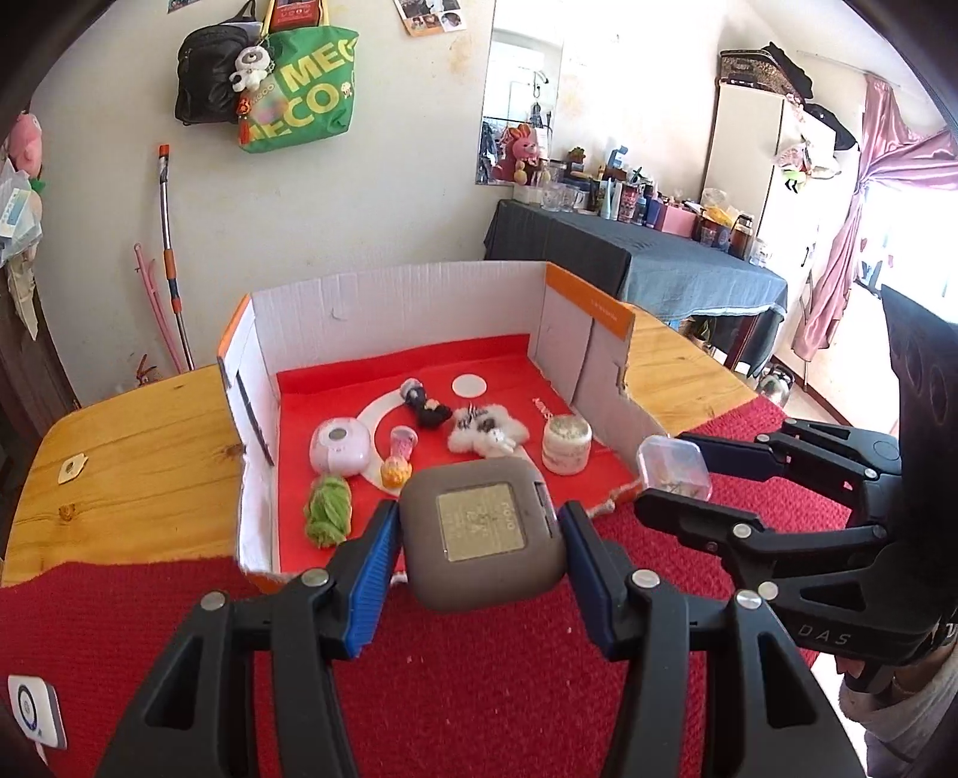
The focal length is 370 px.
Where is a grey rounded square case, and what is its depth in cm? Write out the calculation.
Position in the image: (482, 532)
Edges: (404, 547), (556, 520)
Size in the image = sqrt((556 - 404)**2 + (547 - 520)**2) = 154 px
True size ~ 4.6 cm
Distance from the camera = focal length * true size / size in the image = 370 * 4.6 / 154 = 11.1 cm
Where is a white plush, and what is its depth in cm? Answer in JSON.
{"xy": [487, 428], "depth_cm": 28.5}
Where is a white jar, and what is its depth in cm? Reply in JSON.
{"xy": [566, 444], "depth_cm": 24.9}
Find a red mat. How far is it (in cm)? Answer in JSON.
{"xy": [508, 689], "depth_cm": 15.4}
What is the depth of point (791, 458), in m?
0.13
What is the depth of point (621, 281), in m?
0.78
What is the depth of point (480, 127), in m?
0.97
